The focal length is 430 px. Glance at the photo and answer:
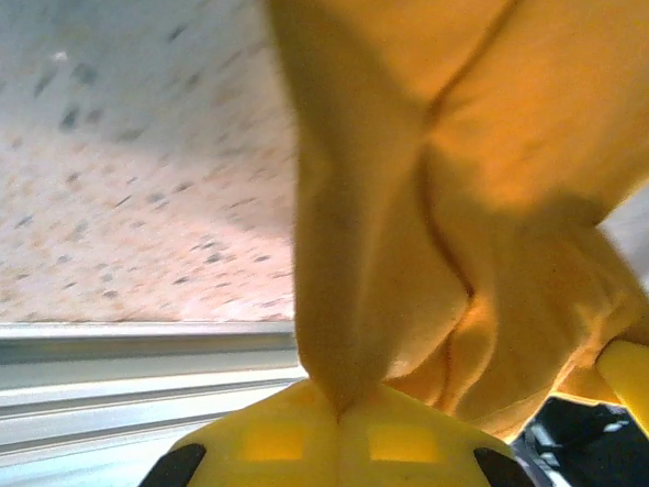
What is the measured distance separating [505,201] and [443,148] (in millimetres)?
47

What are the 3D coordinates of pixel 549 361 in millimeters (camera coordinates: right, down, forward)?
(87, 46, 163)

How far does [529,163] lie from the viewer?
15.6 centimetres

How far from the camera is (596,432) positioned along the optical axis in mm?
374

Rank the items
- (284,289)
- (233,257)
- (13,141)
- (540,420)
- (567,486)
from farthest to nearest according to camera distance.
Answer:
(540,420)
(567,486)
(284,289)
(233,257)
(13,141)

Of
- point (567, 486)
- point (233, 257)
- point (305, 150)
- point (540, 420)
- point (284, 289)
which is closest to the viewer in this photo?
point (305, 150)

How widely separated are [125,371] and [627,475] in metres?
0.394

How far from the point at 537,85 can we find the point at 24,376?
19.2 centimetres

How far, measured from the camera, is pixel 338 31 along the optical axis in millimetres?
95

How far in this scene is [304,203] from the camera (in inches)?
4.55

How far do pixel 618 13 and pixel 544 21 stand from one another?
2.8cm

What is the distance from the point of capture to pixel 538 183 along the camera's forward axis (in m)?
0.166

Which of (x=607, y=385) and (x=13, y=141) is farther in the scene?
(x=607, y=385)

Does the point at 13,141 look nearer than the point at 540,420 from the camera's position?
Yes

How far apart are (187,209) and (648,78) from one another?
162 millimetres

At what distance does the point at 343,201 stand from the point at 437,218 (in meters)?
0.046

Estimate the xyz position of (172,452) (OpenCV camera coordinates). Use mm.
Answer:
(-22, 31, 63)

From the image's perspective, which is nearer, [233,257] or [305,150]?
[305,150]

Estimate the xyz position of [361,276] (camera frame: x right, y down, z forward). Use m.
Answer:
(0.010, 0.008, 0.111)

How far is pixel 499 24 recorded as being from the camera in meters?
0.111

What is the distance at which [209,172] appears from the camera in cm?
11.0

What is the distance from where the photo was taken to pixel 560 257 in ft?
0.587

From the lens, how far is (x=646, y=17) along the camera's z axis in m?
0.127
